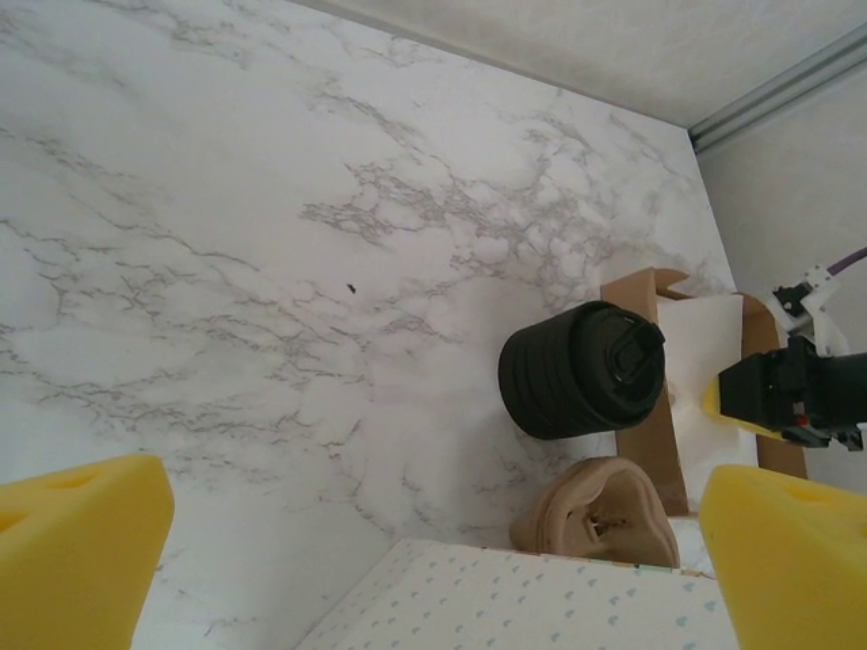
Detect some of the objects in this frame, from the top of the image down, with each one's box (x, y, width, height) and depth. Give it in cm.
1. brown cardboard box: [601, 268, 205, 248], 42.0 cm
2. beige pouch: [509, 456, 170, 111], 37.1 cm
3. white patterned box: [298, 539, 439, 111], 25.0 cm

